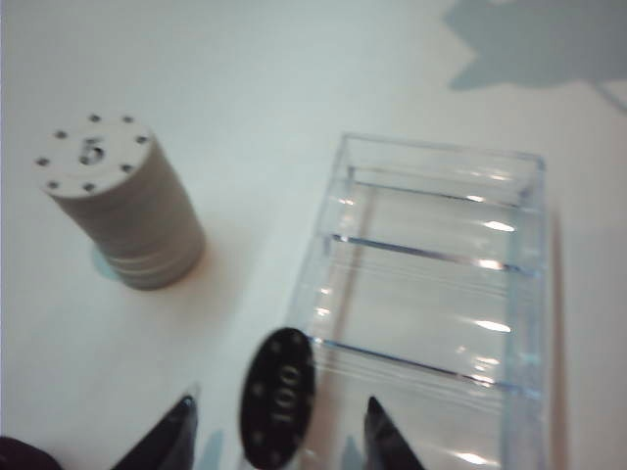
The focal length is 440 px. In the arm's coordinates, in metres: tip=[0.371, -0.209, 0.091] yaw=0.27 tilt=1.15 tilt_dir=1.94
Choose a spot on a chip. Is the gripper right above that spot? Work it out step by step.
Chip: at (277, 396)
Where the gripper would land: (325, 459)
Gap right in the image ≈ -0.008 m
Gap up in the image ≈ 0.010 m
Image right, in the arm's axes = (cos(yaw), sin(yaw)) = (cos(0.27), sin(0.27)) = (0.964, 0.267)
Image up, in the arm's axes = (-sin(yaw), cos(yaw)) = (-0.267, 0.964)
Move = gap right · image right + gap up · image up = -0.008 · (0.964, 0.267) + 0.010 · (-0.267, 0.964) = (-0.010, 0.008) m
Target = tip + move = (0.371, -0.209) + (-0.010, 0.008) = (0.361, -0.201) m
Length of the move = √((-0.010)² + 0.008²) = 0.013 m
Lined up (within 0.02 m)? 0.013 < 0.02, so yes
